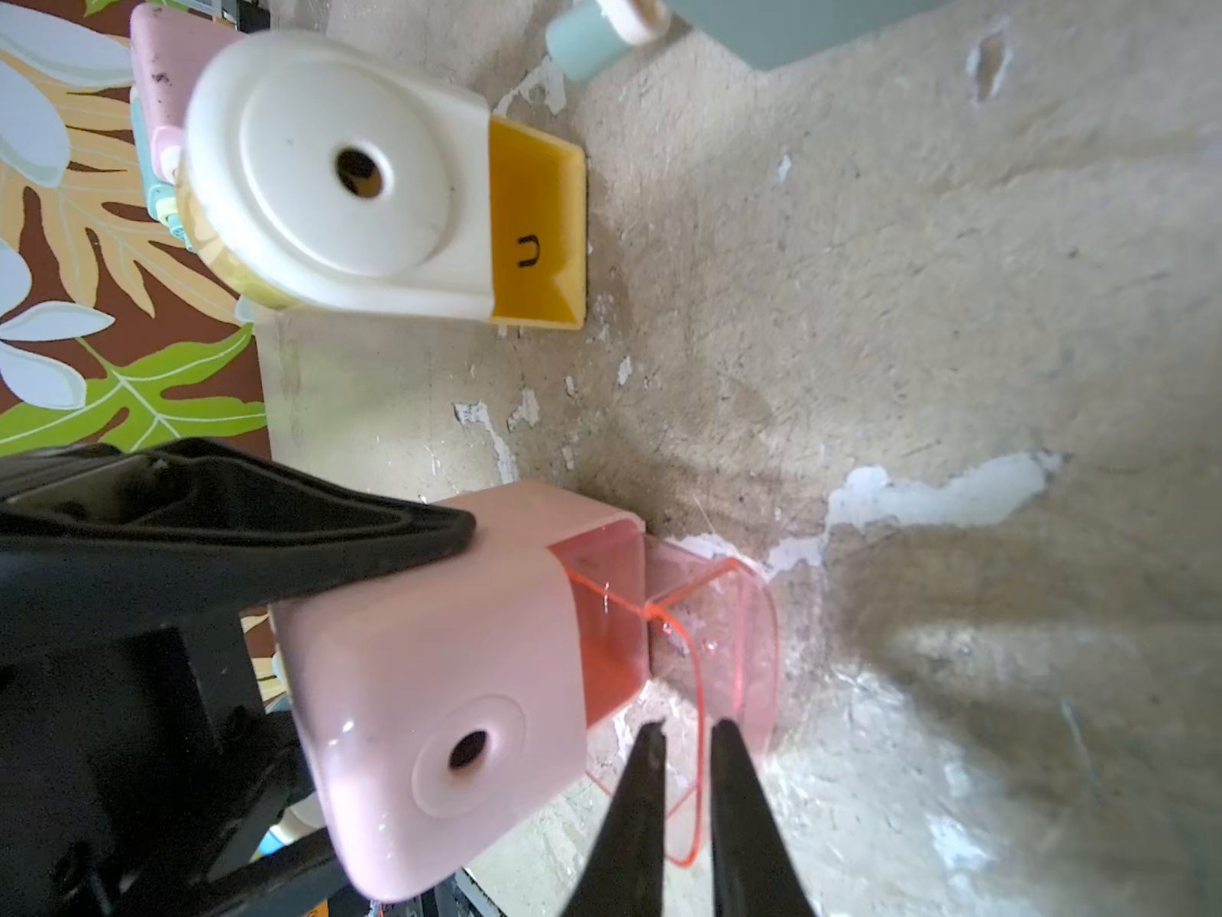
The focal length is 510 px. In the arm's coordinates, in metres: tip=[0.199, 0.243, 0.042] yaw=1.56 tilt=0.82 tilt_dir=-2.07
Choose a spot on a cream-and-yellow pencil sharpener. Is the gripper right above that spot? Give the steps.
Cream-and-yellow pencil sharpener: at (332, 174)
Where the gripper would land: (789, 676)
Gap right in the image: about -0.056 m
Gap up in the image: about 0.098 m
Image right, in the arm's axes = (cos(yaw), sin(yaw)) = (cos(1.56), sin(1.56)) = (0.011, 1.000)
Image up, in the arm's axes = (-sin(yaw), cos(yaw)) = (-1.000, 0.011)
Move = gap right * image right + gap up * image up = -0.056 * (0.011, 1.000) + 0.098 * (-1.000, 0.011) = (-0.099, -0.055) m
New position = tip + move = (0.199, 0.243) + (-0.099, -0.055) = (0.100, 0.188) m
Distance to move = sqrt((-0.099)^2 + (-0.055)^2) = 0.113 m
Lined up (within 0.02 m)? 0.113 >= 0.02, so no
